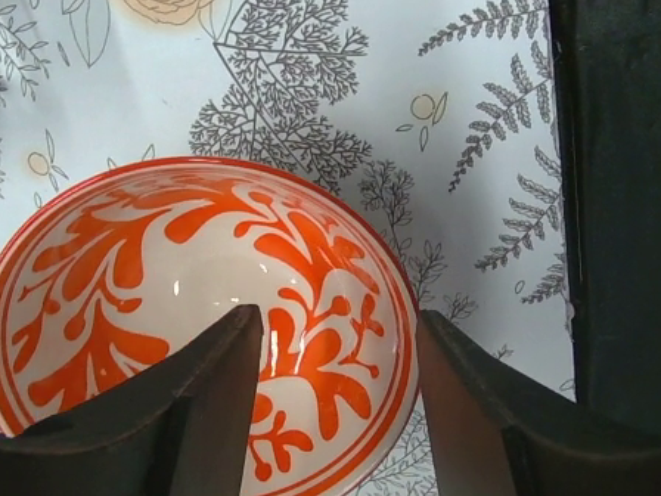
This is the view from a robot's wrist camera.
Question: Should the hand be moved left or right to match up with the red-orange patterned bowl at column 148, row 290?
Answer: Left.

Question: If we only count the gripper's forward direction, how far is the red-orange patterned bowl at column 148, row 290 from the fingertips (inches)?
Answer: About 1.0 inches.

